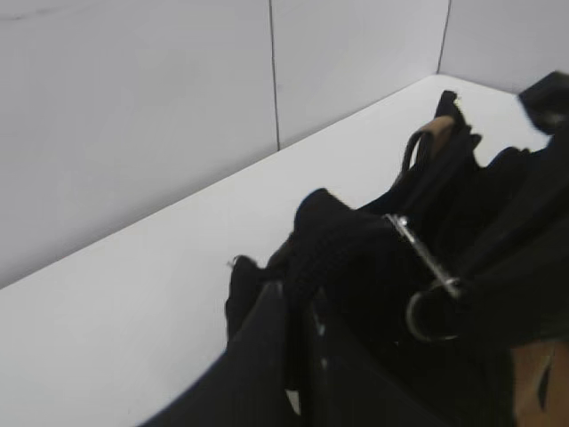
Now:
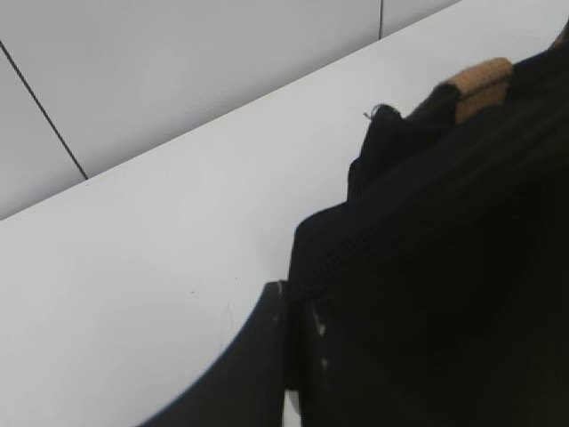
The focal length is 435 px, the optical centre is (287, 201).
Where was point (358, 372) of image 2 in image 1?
on the gripper
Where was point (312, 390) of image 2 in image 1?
on the gripper
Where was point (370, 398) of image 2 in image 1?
on the gripper
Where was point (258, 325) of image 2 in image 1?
on the gripper
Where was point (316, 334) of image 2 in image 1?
on the gripper
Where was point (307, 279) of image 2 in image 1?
on the gripper
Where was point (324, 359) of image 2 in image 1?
on the gripper
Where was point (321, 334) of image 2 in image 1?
on the gripper
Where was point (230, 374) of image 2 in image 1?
on the gripper
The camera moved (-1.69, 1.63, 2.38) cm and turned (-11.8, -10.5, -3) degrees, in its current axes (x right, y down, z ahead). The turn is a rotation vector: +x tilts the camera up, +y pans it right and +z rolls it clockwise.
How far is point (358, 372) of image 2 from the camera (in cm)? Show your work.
Same point in image 1: it moves with the camera, so can't triangulate
Depth ≈ 7.7 cm
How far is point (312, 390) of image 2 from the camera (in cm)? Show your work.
Same point in image 1: it moves with the camera, so can't triangulate
Depth ≈ 7.3 cm
